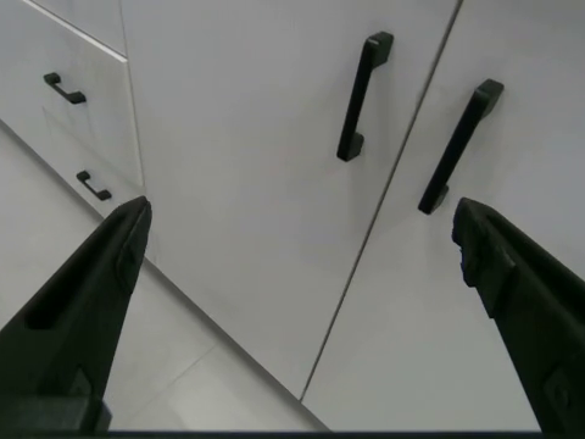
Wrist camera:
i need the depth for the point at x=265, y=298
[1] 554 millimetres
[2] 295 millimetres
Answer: [1] 554 millimetres
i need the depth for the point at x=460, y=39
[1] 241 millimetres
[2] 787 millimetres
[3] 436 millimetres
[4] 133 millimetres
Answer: [1] 241 millimetres
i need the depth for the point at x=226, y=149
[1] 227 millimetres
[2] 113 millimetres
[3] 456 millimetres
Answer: [3] 456 millimetres
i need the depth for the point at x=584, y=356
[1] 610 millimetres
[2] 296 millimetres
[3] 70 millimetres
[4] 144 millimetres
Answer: [3] 70 millimetres
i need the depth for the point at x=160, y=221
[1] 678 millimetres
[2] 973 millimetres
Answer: [1] 678 millimetres
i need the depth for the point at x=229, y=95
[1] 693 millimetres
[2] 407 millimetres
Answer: [2] 407 millimetres
